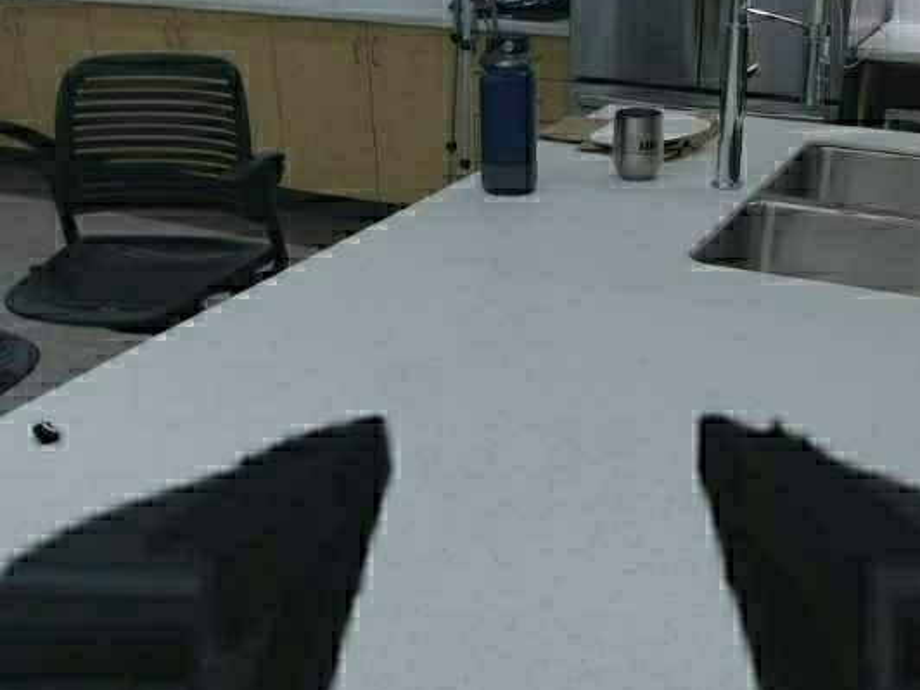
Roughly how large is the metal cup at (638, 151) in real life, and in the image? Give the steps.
Actual span: about 11.0 cm
Edge pixels: (638, 108), (638, 180)
Apparent span = 180 - 108 = 72 px
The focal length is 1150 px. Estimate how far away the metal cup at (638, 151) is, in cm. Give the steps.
Distance = focal length * actual span / apparent span = 1150 * 11.0 / 72 = 175.7 cm
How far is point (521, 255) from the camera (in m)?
1.48
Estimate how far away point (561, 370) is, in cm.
116.8
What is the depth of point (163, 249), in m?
2.37
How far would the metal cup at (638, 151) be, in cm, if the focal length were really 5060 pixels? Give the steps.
Distance = focal length * actual span / apparent span = 5060 * 11.0 / 72 = 773.1 cm
